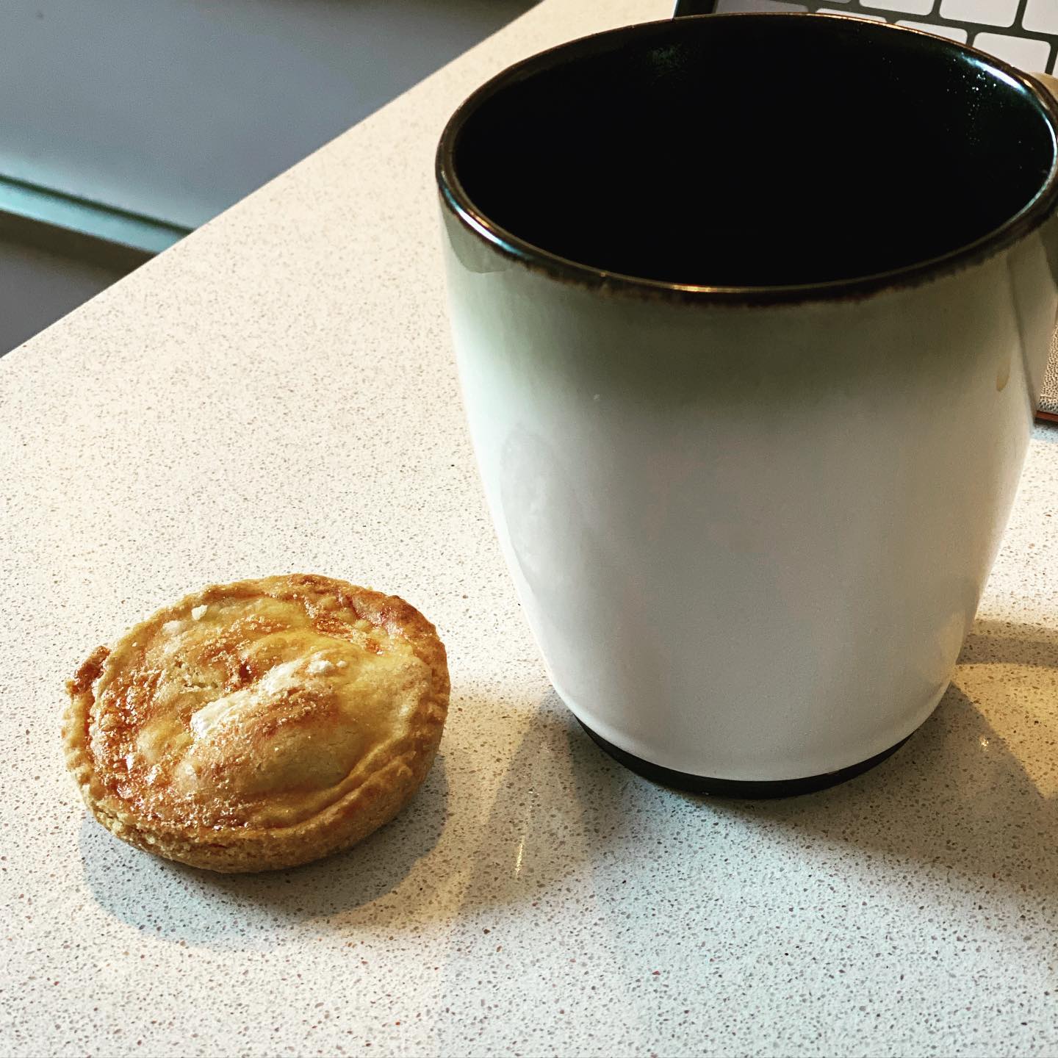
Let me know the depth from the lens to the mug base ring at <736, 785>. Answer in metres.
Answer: 0.289 m.
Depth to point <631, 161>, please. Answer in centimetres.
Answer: 29.9 cm.
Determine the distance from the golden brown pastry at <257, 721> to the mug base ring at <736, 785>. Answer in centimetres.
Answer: 7.5 cm.
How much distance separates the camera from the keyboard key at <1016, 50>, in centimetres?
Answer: 43.2 cm.
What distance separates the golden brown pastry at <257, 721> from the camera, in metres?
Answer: 0.281 m.
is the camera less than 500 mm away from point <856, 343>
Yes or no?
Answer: Yes.
